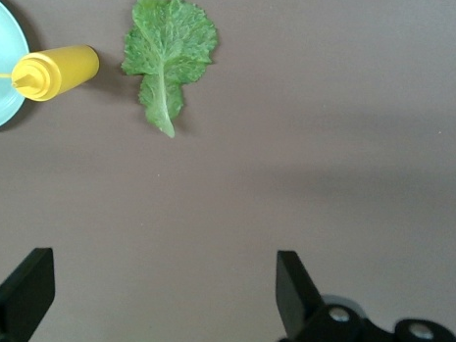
What's the left-right separation from the fingertips to the yellow squeeze bottle? A rough figure will do. Answer: 13 centimetres left or so.
Would moving the gripper 10 centimetres in its pointing direction leave it still before the yellow squeeze bottle? Yes or no? Answer: Yes
Tell me how much farther the gripper must advance to line up with the green lettuce leaf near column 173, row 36. A rough figure will do. Answer: 33 centimetres more.
